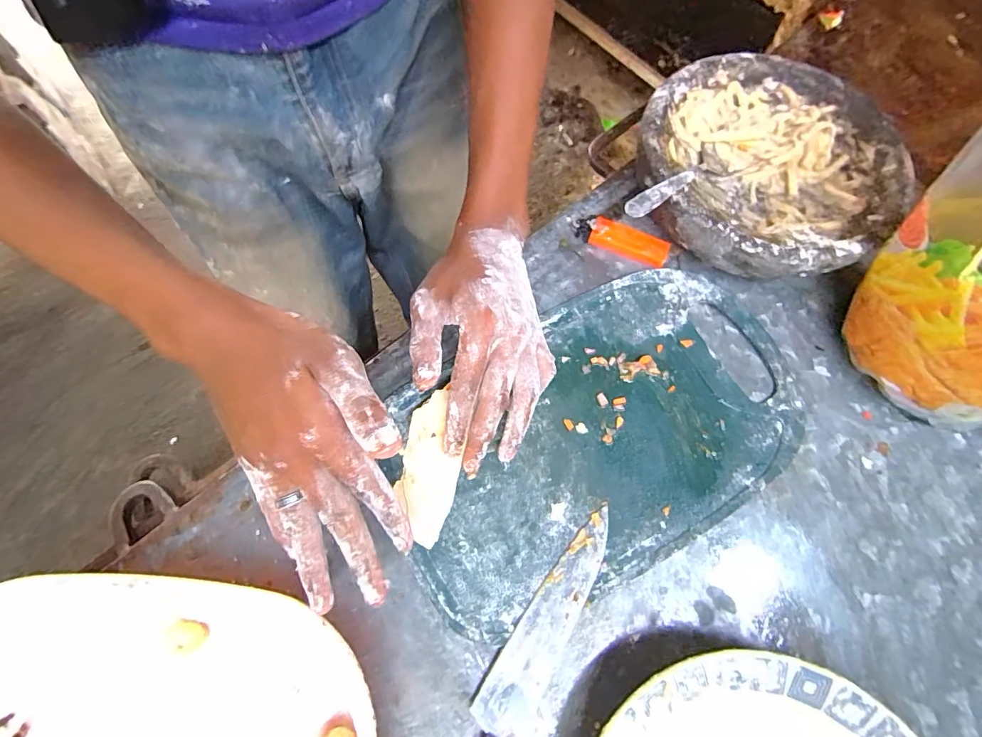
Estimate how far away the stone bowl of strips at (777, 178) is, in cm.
37.3
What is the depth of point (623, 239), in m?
0.368
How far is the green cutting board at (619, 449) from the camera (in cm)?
32.0
